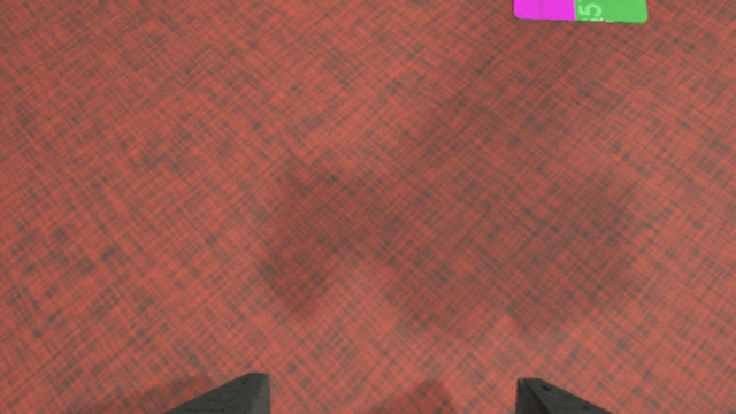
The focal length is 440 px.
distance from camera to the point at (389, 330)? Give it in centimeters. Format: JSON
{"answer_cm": 14.6}
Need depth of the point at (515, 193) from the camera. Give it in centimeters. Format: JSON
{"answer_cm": 16.0}
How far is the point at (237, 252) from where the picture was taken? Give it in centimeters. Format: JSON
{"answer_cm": 15.9}
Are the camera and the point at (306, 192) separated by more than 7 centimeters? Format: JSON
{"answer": true}
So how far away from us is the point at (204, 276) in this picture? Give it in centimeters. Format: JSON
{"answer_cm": 15.7}
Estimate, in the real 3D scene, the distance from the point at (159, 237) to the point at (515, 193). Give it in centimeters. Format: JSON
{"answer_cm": 13.3}
